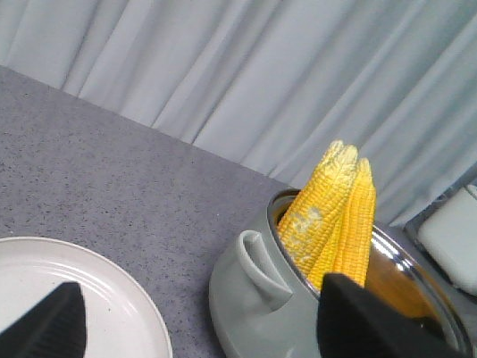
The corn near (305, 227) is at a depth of 42.3 cm.
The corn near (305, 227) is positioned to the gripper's right.
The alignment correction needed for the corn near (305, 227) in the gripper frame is 10.3 cm right and 11.3 cm down.
